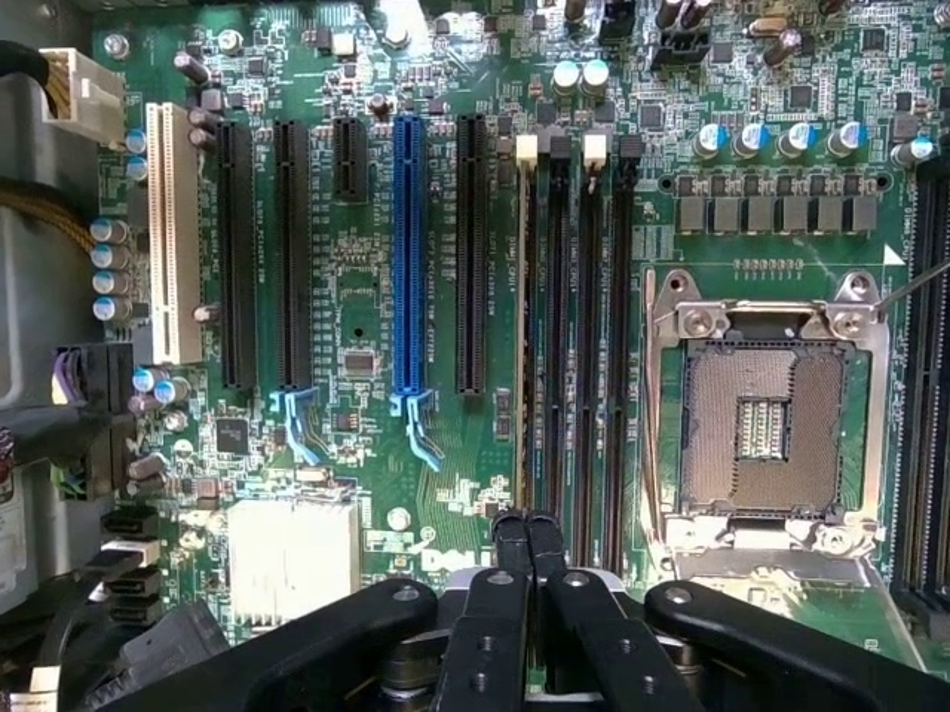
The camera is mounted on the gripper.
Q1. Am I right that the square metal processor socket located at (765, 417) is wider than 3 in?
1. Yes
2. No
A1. 2

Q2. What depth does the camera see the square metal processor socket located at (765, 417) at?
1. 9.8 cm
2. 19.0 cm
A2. 2

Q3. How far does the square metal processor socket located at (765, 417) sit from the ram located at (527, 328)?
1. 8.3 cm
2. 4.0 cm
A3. 1

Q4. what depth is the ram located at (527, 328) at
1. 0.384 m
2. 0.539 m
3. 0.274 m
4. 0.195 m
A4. 4

